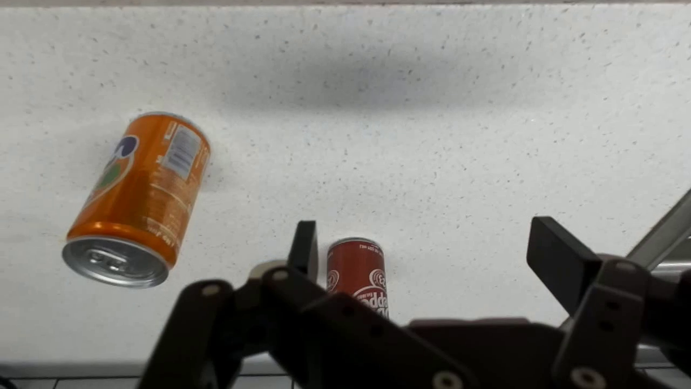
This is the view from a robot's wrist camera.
Tell me the actual length of the can @ (126, 234). Give it in inches. Return JSON. -> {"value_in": 4.5}
